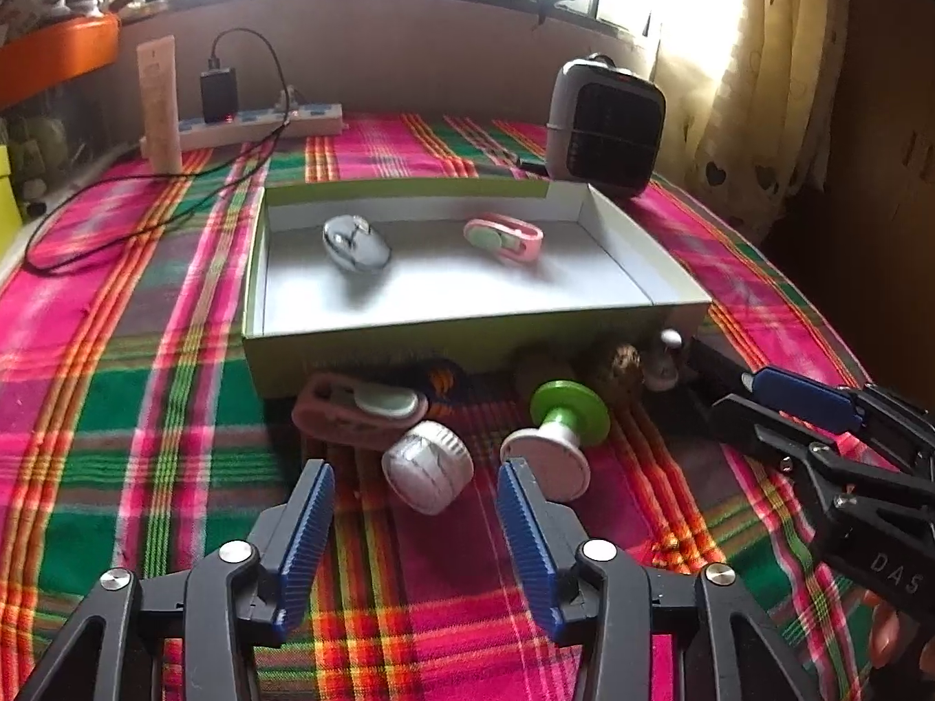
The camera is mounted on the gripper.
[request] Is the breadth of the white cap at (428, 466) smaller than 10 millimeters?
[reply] No
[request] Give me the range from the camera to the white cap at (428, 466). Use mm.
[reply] Approximately 130 millimeters
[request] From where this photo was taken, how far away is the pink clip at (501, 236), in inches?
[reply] Approximately 10.1 inches
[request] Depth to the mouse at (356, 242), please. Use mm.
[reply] Approximately 226 millimeters
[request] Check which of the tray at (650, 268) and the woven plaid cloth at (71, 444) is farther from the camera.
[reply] The tray
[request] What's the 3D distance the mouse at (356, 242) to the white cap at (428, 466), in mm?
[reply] Approximately 143 millimeters
